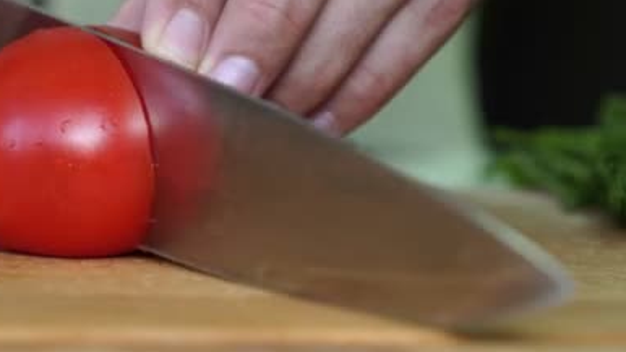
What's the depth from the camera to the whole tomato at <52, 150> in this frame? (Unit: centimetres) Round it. Seen from the camera, the whole tomato at <52, 150> lies at a depth of 54 centimetres.
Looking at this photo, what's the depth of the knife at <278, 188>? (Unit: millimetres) The knife at <278, 188> is at a depth of 516 millimetres.
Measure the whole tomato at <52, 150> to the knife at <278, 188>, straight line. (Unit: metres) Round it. Taking depth into account, the whole tomato at <52, 150> and the knife at <278, 188> are 0.07 metres apart.
